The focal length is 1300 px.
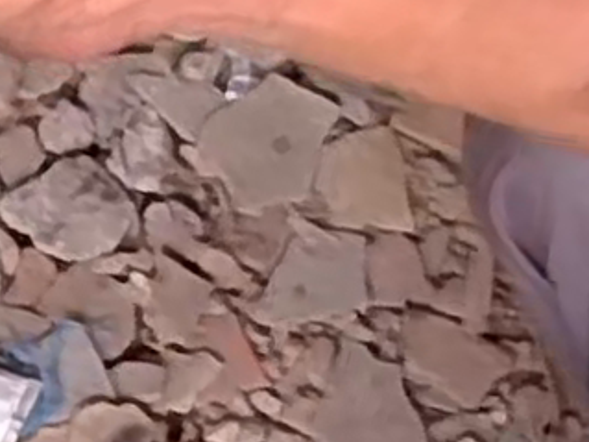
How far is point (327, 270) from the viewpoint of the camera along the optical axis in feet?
2.38

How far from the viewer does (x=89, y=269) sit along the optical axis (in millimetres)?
710

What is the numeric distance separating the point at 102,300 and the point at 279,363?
10.2 cm

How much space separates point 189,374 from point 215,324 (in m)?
0.03

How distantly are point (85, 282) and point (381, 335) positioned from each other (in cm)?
16.4

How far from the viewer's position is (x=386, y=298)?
0.73m

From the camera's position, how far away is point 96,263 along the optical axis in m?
0.71

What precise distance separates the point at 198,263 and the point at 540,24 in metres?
0.47

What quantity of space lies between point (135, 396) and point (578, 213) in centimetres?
36.7

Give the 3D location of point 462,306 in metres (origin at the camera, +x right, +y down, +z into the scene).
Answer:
(0.091, 0.046, 0.720)

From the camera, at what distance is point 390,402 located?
0.69 metres

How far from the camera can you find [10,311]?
0.69 metres

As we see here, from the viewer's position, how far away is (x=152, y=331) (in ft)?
2.29

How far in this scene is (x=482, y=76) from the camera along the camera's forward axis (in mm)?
265

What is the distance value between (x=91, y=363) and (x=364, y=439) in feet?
0.49

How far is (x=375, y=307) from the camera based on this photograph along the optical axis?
72.1cm

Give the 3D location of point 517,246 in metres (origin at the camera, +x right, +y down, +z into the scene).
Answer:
(0.066, 0.008, 0.390)

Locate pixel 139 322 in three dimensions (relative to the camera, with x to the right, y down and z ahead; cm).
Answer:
(-8.4, 5.5, 69.9)
